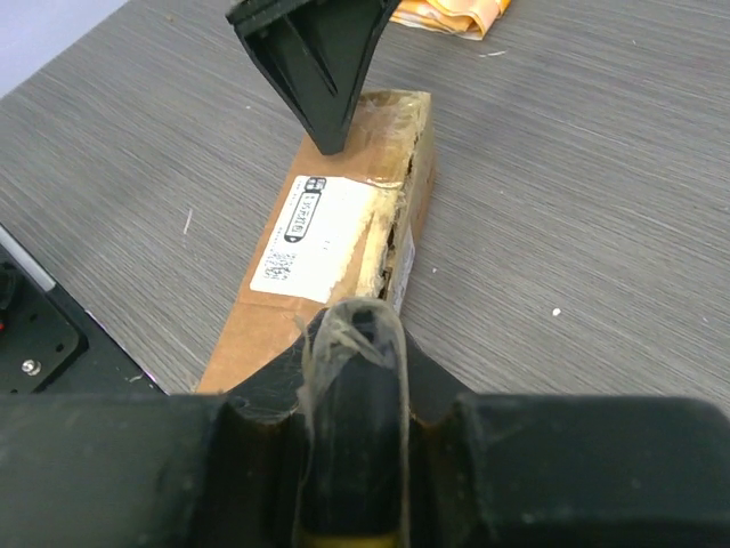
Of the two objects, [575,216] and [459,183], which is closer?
[575,216]

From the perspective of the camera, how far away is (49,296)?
1.134 ft

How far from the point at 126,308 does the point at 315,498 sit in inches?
12.42

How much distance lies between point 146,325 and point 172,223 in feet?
0.29

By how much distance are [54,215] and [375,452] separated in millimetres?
430

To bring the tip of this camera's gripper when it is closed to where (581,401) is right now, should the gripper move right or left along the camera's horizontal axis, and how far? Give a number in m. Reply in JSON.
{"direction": "right", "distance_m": 0.019}

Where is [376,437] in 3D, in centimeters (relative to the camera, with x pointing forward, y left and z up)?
(6.8, -0.2, -2.5)

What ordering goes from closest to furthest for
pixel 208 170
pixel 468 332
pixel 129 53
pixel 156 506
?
pixel 156 506 < pixel 468 332 < pixel 208 170 < pixel 129 53

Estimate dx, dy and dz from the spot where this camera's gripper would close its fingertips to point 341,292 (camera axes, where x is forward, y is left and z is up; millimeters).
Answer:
(73, 10, 8)

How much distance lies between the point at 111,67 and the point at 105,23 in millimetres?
88

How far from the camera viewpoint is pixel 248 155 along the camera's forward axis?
38.0cm

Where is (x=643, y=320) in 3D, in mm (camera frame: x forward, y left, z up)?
(264, -165, -28)

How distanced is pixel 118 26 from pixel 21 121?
0.502ft

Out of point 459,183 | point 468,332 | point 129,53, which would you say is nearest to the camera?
point 468,332

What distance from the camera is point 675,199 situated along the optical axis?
295 mm

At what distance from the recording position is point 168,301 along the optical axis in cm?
32.6

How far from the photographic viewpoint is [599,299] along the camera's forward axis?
274 mm

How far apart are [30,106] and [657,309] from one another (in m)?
0.60

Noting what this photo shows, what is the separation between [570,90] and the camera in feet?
1.16

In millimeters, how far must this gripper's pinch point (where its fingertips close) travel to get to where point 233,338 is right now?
95

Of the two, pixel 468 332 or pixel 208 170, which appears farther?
pixel 208 170

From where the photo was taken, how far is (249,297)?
229mm

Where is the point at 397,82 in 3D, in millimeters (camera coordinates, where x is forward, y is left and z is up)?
(389, -27, 166)

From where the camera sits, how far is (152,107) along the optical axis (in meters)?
0.43

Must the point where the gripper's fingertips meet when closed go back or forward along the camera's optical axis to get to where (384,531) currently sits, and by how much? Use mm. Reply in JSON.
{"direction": "back", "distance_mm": 85}

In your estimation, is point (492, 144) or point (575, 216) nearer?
point (575, 216)

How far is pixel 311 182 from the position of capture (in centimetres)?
25.7
